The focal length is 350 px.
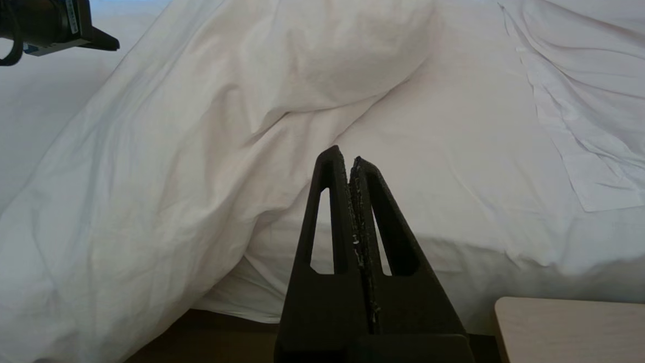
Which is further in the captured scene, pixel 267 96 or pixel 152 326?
pixel 267 96

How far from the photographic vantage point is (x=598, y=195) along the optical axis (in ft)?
1.491

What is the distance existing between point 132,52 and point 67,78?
0.154 meters

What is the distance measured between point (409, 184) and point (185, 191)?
27.7 cm

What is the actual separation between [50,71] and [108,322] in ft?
1.473

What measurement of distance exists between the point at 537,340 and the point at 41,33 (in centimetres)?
62.1

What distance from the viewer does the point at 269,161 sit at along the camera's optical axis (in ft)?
1.350

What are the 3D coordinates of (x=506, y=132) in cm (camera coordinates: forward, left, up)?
(53.4, -28.0, 7.5)

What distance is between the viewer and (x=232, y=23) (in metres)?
0.462

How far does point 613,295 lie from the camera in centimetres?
44.1

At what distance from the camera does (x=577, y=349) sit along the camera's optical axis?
1.207ft

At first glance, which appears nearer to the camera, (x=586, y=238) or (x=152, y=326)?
(x=152, y=326)

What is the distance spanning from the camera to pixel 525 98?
59.5 cm

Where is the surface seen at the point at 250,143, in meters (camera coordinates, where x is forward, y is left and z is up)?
(0.403, 0.082, 0.043)

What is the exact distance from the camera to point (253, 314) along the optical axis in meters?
0.560

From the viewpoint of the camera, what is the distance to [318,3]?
0.462 meters

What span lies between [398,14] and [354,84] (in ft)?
0.345

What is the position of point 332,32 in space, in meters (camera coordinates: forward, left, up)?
(0.436, -0.013, 0.184)

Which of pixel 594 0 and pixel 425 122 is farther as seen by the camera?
pixel 594 0

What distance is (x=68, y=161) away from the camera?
1.293ft

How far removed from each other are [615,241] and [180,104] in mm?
534

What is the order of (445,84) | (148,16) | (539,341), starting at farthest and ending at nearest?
(148,16), (445,84), (539,341)

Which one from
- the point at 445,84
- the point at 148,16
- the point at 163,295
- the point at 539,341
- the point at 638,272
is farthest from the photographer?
the point at 148,16
